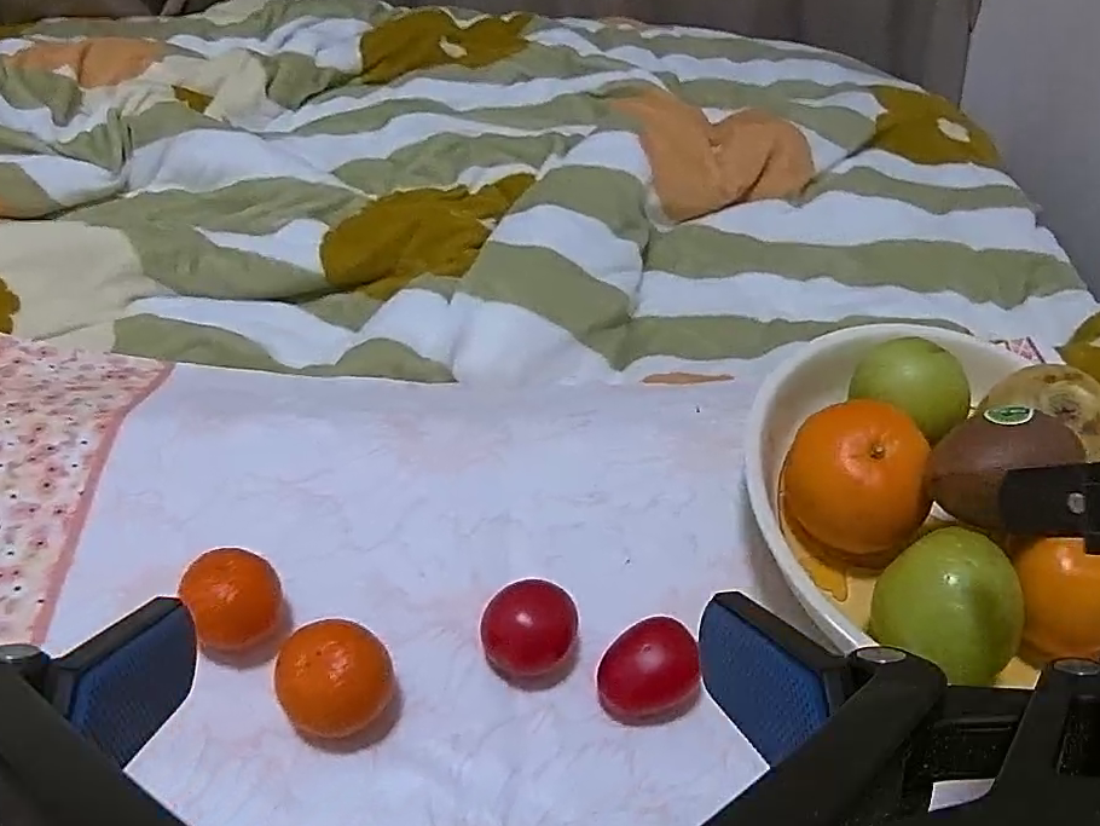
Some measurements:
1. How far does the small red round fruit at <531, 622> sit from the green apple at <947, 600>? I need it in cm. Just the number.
13.6
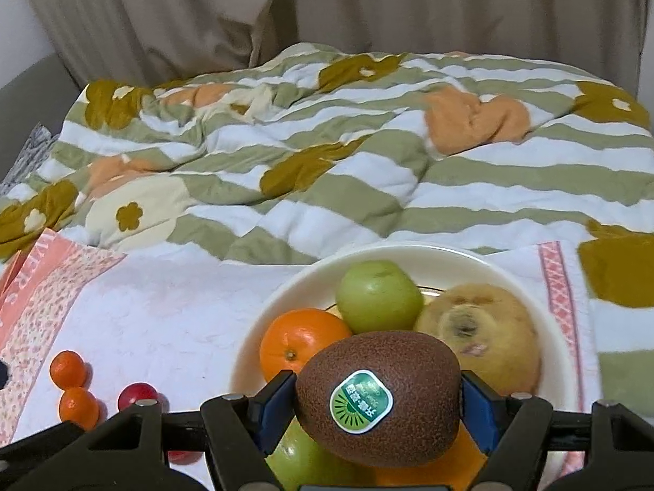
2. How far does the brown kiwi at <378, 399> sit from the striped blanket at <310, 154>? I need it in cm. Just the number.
66.5
